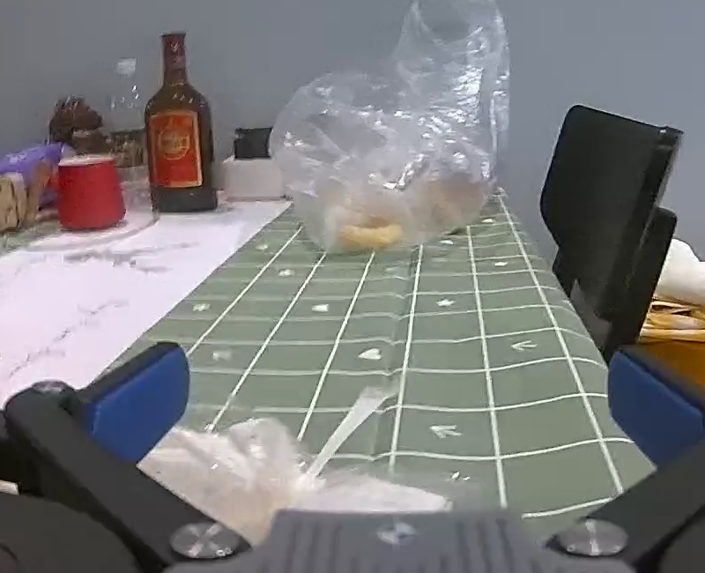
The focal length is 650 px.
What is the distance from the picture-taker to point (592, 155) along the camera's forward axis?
64.5cm

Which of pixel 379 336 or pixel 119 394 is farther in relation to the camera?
pixel 379 336

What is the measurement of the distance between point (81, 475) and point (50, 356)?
38.9 centimetres

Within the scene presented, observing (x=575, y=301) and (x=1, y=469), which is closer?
(x=1, y=469)

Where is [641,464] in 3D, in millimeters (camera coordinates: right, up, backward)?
(123, -81, -262)

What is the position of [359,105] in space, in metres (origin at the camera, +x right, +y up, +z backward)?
(0.007, 0.202, -0.721)

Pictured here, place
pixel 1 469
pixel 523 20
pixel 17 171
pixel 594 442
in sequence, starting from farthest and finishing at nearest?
1. pixel 523 20
2. pixel 17 171
3. pixel 594 442
4. pixel 1 469

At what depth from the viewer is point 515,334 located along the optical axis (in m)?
0.420

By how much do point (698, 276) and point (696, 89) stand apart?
1.146 feet

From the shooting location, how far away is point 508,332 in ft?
1.380

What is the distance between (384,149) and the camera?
629 mm

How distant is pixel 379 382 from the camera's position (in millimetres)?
374

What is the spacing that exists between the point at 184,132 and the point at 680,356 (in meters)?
0.697

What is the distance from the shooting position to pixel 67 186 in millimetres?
771

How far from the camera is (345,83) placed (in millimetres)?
758

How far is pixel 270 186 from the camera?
36.89 inches

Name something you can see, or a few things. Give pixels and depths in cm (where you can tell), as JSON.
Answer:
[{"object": "brown bottle", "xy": [180, 127], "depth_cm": 84.6}, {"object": "red cup", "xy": [90, 190], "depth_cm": 77.9}, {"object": "tied bag", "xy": [253, 468]}]

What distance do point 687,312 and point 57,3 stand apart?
1095 millimetres
